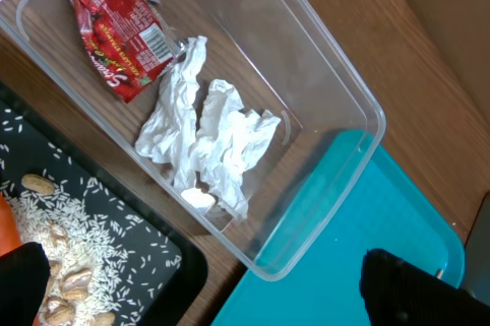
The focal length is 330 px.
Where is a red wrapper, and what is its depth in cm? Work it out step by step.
Location: (119, 22)
Edge pixels: (82, 35), (149, 5)
Size in pixels = sqrt((149 - 82)**2 + (35 - 5)**2) = 73 px
Real size ~ 6.2 cm
Depth = focal length * real size / size in pixels = 330 * 6.2 / 73 = 28.0 cm
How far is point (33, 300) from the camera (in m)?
0.088
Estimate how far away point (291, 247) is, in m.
0.268
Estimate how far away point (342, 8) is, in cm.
41.3
